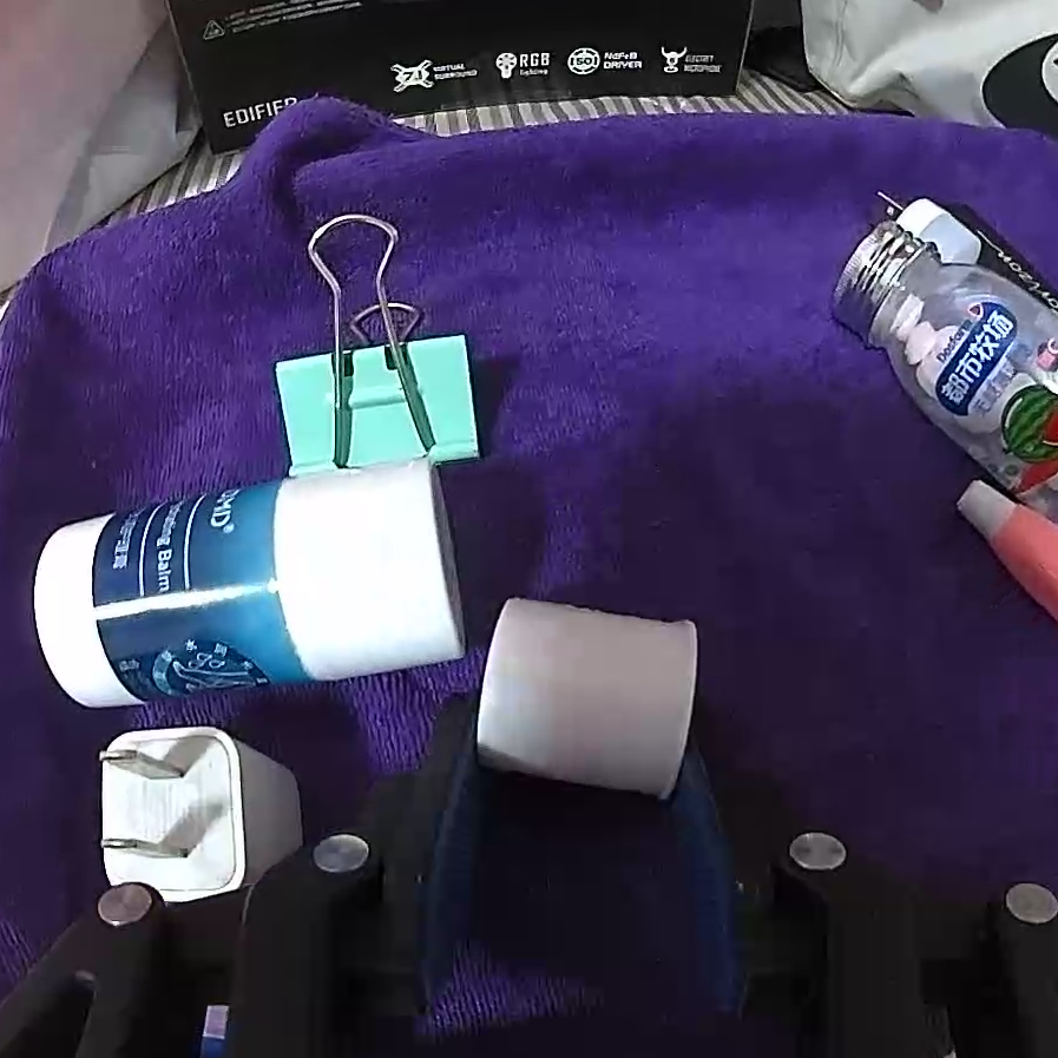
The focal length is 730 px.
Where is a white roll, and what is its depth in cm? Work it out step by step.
Position in the image: (586, 695)
Opposite edges: (484, 680), (690, 712)
Span in pixels = √((690 - 484)² + (712 - 680)²) = 208 px
Real span ≈ 3.1 cm
Distance from the camera = focal length · real span / span in pixels = 730 · 3.1 / 208 = 10.9 cm
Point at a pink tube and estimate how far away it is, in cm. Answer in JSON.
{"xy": [1052, 567], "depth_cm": 13.6}
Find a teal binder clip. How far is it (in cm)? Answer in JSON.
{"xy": [396, 398], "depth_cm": 14.6}
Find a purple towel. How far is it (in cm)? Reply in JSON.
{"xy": [698, 451], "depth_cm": 15.9}
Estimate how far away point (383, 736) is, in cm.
12.6
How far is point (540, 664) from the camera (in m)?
0.107
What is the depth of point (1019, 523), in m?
0.141
